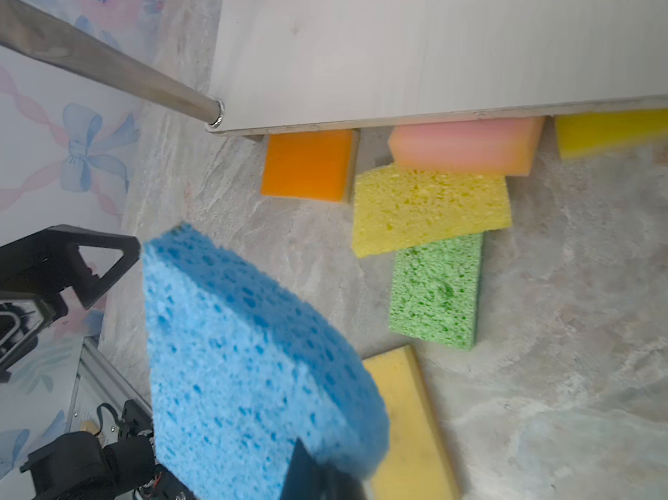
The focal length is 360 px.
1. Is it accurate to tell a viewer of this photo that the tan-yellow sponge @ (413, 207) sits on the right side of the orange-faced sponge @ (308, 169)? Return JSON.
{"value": "yes"}
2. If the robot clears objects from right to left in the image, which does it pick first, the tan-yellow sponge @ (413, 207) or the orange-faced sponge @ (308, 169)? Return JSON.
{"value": "the tan-yellow sponge"}
